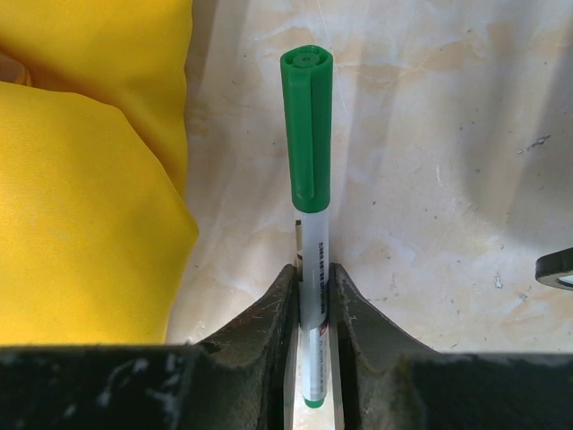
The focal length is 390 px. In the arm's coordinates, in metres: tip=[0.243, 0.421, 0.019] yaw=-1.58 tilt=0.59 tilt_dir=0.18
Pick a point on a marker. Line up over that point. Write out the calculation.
Marker: at (305, 62)
Going straight down, the gripper lands at: (316, 268)
Error right in the image ~ 0.003 m
Error up in the image ~ 0.070 m
Image right, in the arm's axes = (cos(yaw), sin(yaw)) = (cos(-1.58), sin(-1.58)) = (-0.009, -1.000)
Image up, in the arm's axes = (-sin(yaw), cos(yaw)) = (1.000, -0.009)
Move = error right * image right + error up * image up = 0.003 * (-0.009, -1.000) + 0.070 * (1.000, -0.009) = (0.070, -0.004) m
New position = tip + move = (0.243, 0.421) + (0.070, -0.004) = (0.313, 0.417) m
Length of the move = sqrt(0.070**2 + (-0.004)**2) = 0.070 m
Lined up to begin with (within 0.02 m)? 0.070 >= 0.02, so no
